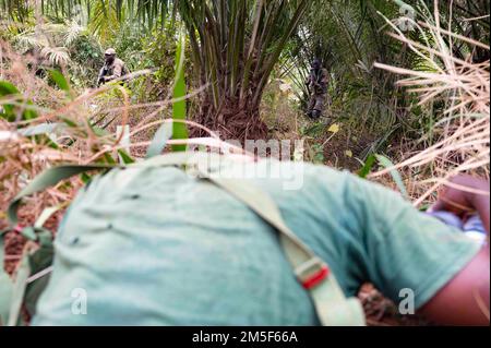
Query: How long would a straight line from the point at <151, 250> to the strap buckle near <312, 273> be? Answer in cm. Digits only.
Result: 20.2
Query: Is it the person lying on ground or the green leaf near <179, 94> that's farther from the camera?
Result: green leaf
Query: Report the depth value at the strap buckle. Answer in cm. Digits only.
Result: 100.2
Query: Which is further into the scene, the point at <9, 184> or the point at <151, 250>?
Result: point at <9, 184>
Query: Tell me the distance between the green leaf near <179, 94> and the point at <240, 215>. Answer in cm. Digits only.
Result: 58.9
